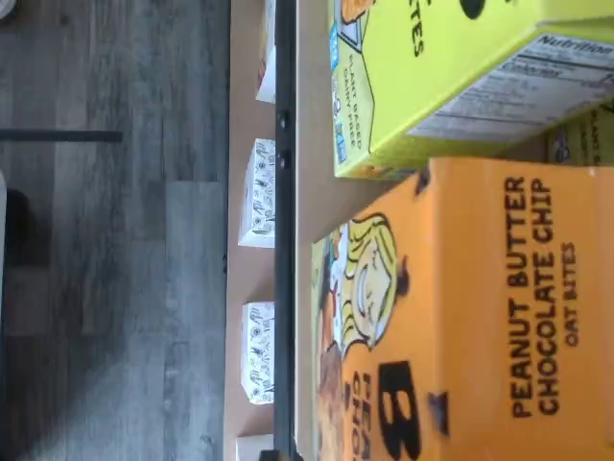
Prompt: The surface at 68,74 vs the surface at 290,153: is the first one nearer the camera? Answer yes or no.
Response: No

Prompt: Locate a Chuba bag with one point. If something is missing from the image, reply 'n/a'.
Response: n/a

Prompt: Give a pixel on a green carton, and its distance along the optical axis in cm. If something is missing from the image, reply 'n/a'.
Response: 432,77, 17.1 centimeters

